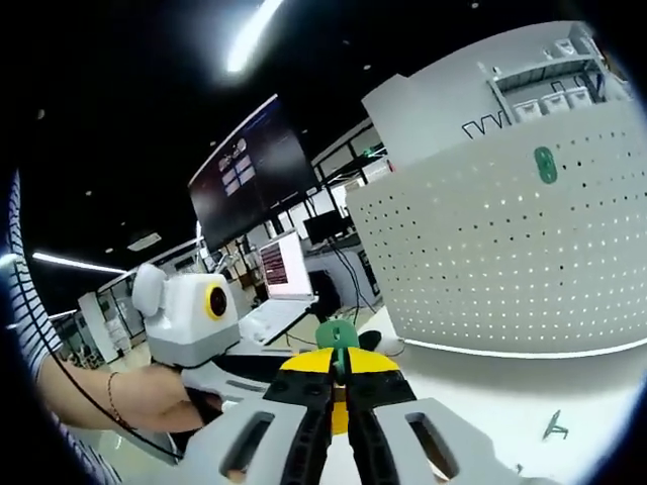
What distance is point (199, 169) from the camera at? (in millimeters) Just the number.
Answer:
717
Estimate, in the real 3D scene, the distance from point (182, 390) to point (199, 169). (in millimeters) Just the number.
Answer:
886
Checking: how far is point (365, 362) from my camera right now? (in millimeters) Just the number.
Answer:
87
Depth of point (182, 390) from the viewer? (in millimeters) Just the number.
Answer:
98
In terms of distance from the camera, does point (349, 250) exceed point (347, 163)? Yes or no?
Answer:
No.
Could you estimate how far point (229, 224) is from the camera? (in millimeters) Just the number.
Answer:
723
